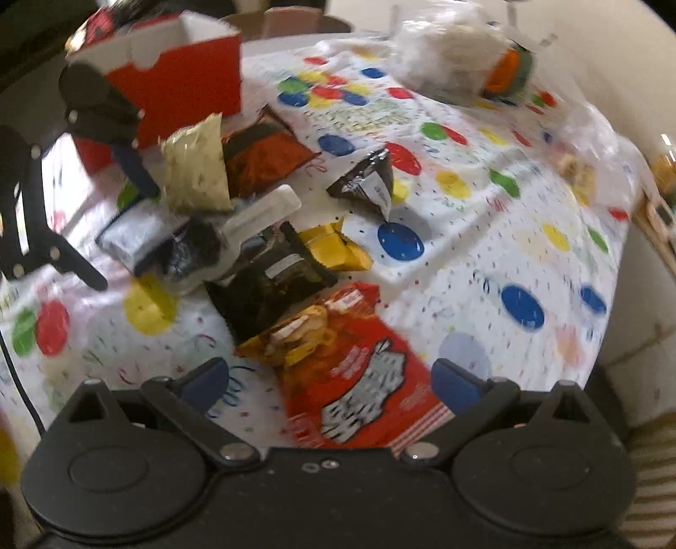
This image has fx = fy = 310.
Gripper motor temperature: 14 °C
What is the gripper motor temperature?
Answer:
The gripper motor temperature is 14 °C.
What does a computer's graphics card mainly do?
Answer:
Renders images for display
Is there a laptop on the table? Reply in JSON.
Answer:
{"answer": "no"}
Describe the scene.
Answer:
Several snack packets in red, black, yellow and other colours are piled on a table with a colourful cloth. An open red box stands behind them, and some clear plastic bags are further back. Dark gripper parts show along the bottom and left edges.
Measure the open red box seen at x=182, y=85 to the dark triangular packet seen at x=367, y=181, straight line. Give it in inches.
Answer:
about 9.0 inches
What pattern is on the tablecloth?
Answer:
Multicoloured balloon-like spots and confetti
